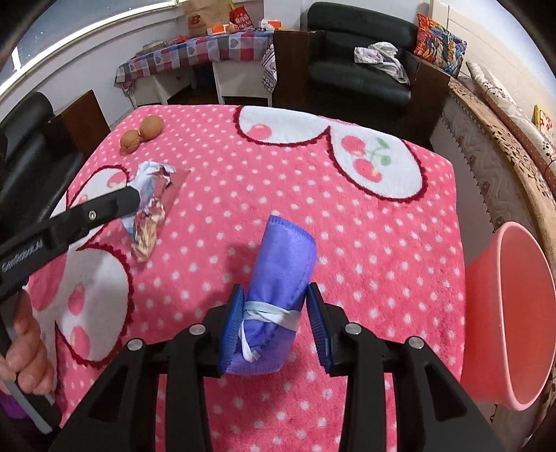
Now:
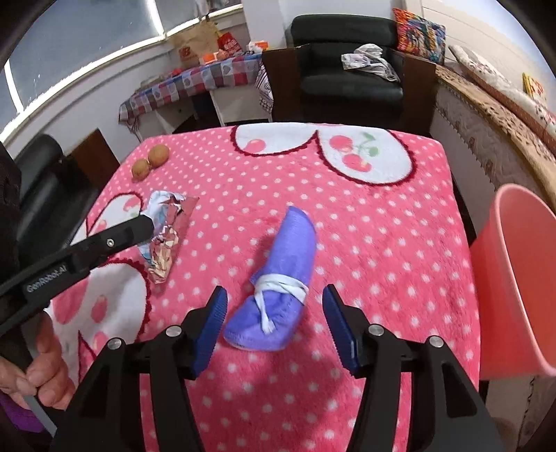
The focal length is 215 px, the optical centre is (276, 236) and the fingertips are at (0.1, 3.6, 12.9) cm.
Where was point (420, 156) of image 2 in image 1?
[431, 175]
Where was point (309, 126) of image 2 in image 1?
[321, 119]
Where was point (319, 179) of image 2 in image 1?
[327, 183]
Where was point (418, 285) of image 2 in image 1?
[414, 313]
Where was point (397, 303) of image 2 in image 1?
[393, 329]
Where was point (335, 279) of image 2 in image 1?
[336, 298]
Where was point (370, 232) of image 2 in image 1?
[375, 250]
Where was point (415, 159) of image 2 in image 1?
[426, 176]
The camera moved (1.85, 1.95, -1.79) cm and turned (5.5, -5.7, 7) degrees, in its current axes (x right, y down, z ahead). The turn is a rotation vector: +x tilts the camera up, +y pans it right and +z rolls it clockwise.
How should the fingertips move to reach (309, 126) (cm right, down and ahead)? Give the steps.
Same point in image 1: (321, 119)
Lens distortion: large, but it mostly cancels out here
With the camera's turn undone = (321, 119) rotated by (-5.5, 5.7, -7) degrees = (328, 137)
Disparity in x = 328 - 309 = 19 px
Pixels from centre = 328 - 276 = 52 px
Depth = (focal length × move right - pixels from centre × move ahead) / disparity = (215 × 1.85 - 52 × (-1.79)) / 19 = (397.75 - (-93.08)) / 19 = 490.83 / 19 = 25.8 cm
Right of the camera ≈ 4.4 cm
Down from the camera ≈ -14.7 cm
Offset = (right, down, depth) - fingertips = (4.4, -14.7, 25.8) - (0.1, 3.6, 12.9) = (4.3, -18.3, 12.9) cm
Between the fingers? no
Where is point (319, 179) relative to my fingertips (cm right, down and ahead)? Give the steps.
Same point in image 1: (327, 183)
Lens distortion: small
With the camera's turn undone = (327, 183) rotated by (-5.5, 5.7, -7) degrees = (343, 196)
Disparity in x = 343 - 319 = 24 px
Pixels from centre = 343 - 276 = 67 px
Depth = (focal length × move right - pixels from centre × move ahead) / disparity = (215 × 1.85 - 67 × (-1.79)) / 24 = (397.75 - (-119.93)) / 24 = 517.68 / 24 = 21.6 cm
Right of the camera ≈ 4.5 cm
Down from the camera ≈ -5.9 cm
Offset = (right, down, depth) - fingertips = (4.5, -5.9, 21.6) - (0.1, 3.6, 12.9) = (4.4, -9.5, 8.7) cm
Between the fingers? no
